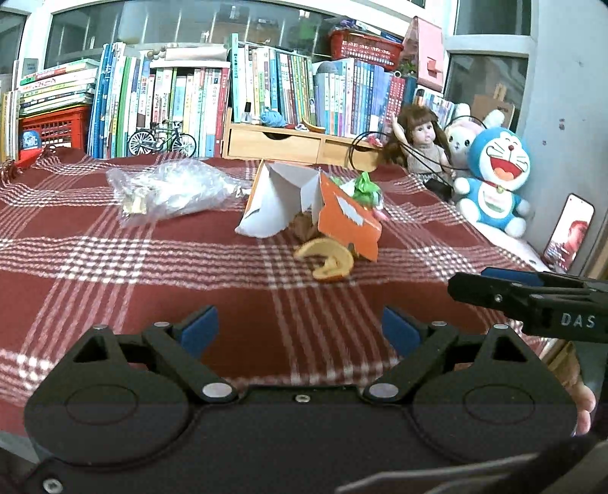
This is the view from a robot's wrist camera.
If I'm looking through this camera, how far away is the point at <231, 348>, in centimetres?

18.0 cm

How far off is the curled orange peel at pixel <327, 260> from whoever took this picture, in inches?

10.8 in

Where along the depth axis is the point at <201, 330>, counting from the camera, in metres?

0.113 m

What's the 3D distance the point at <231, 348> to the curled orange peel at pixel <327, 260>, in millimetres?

131 mm

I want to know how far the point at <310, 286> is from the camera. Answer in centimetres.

25.8 cm

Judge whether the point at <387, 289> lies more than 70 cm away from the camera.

no

